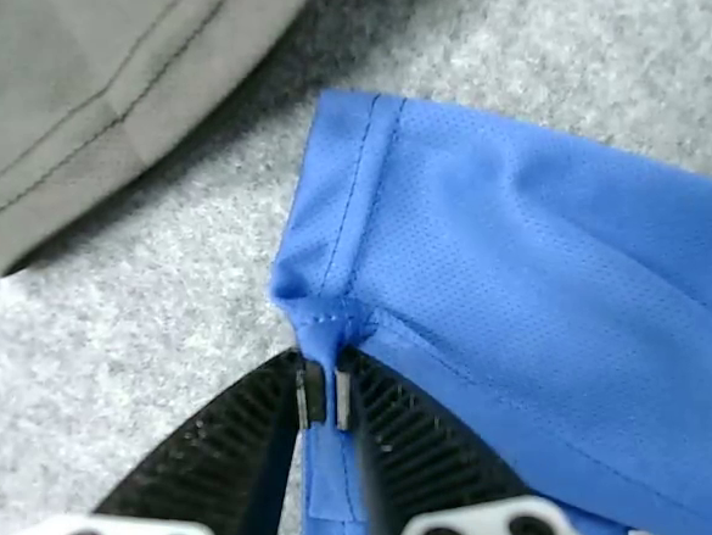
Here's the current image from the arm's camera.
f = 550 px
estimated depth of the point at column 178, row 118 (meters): 0.116
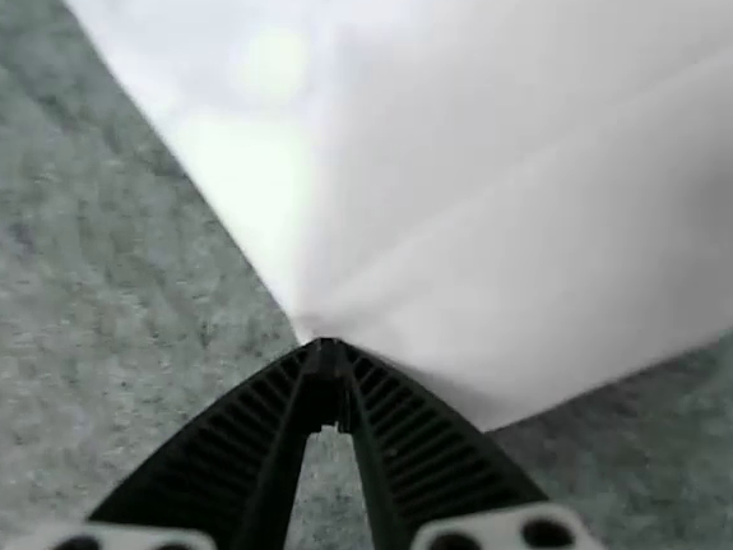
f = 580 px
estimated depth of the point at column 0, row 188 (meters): 0.134
